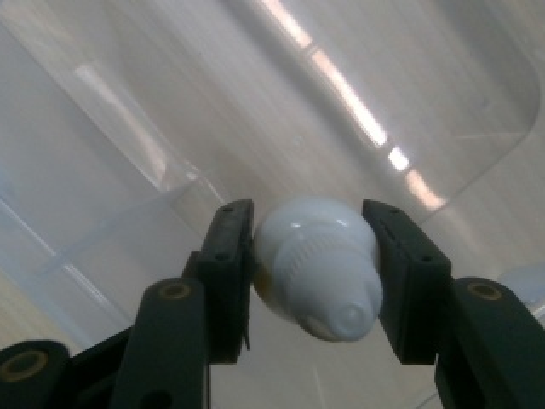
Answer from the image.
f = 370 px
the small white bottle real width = 1.1 in
